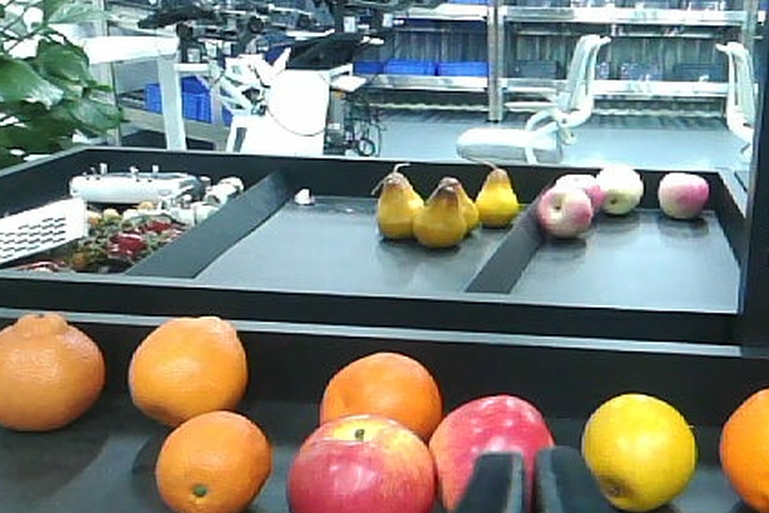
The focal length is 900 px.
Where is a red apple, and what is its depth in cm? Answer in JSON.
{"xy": [359, 488], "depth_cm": 55.8}
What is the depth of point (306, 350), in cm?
81.0
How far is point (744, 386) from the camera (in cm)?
78.2
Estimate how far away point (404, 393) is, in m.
0.686
